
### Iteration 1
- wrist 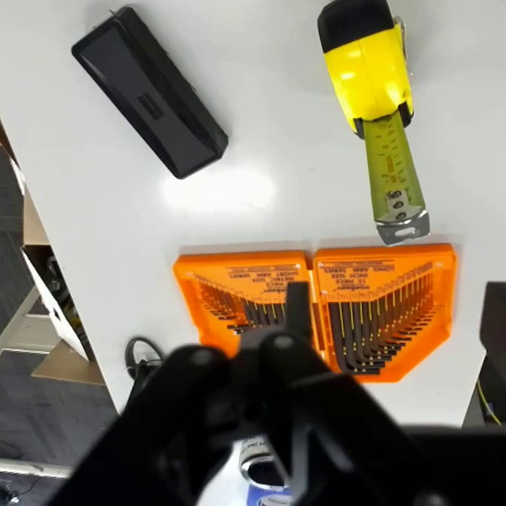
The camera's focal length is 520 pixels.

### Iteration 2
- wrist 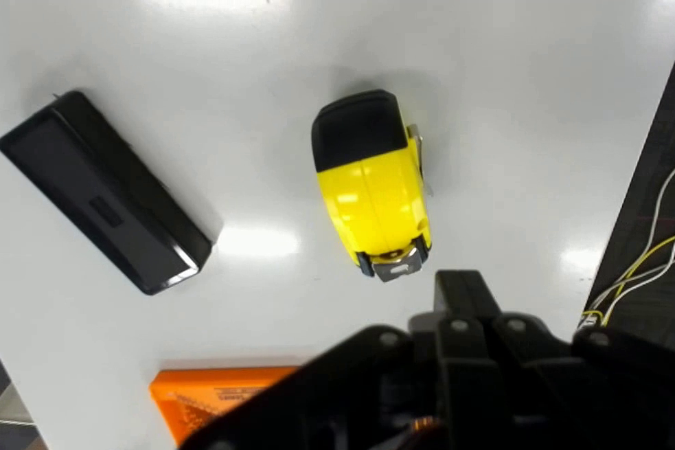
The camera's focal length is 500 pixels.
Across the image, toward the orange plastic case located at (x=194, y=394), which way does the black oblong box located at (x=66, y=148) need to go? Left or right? Right
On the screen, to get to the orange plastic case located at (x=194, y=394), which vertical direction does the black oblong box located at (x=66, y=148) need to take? Down
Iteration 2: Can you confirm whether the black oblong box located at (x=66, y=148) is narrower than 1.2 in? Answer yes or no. No
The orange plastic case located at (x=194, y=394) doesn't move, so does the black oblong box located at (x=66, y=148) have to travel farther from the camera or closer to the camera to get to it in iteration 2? Farther
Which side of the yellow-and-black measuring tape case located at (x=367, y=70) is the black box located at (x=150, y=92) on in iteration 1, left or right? Left
